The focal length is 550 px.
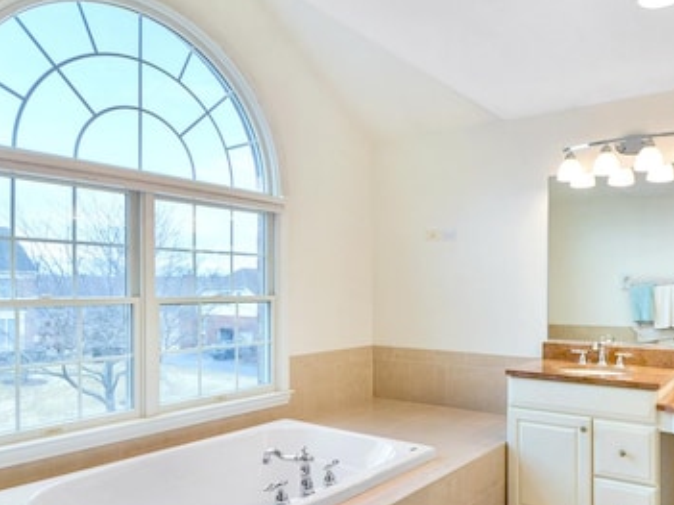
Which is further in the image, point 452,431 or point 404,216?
point 404,216

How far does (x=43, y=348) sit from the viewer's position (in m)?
2.57

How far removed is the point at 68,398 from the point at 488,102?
2670mm

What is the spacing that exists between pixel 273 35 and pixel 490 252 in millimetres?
1864

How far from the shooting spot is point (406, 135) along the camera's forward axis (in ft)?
12.9

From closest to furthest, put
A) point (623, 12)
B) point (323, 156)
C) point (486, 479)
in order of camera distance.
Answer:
point (623, 12)
point (486, 479)
point (323, 156)

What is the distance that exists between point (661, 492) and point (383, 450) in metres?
1.35

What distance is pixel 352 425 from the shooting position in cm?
326

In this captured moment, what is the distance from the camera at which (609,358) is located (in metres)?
2.89

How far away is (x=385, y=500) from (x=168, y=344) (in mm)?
1460

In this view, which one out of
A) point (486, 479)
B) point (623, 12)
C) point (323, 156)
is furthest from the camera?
point (323, 156)

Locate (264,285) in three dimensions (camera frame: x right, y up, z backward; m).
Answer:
(-0.42, -0.21, -3.46)

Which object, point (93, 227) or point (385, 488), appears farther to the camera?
point (93, 227)

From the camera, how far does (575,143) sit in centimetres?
316

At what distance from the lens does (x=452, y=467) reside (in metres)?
2.39

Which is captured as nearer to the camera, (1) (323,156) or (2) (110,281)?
(2) (110,281)

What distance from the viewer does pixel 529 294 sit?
3266 mm

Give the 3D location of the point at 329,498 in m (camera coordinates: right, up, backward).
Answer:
(-0.02, -0.91, -1.97)

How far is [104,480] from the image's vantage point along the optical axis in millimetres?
2369

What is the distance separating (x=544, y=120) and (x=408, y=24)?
4.29 ft

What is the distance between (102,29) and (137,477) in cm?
205

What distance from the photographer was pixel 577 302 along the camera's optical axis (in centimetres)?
305

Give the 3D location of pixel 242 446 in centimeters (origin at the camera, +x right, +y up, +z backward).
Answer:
(-46, -100, -285)
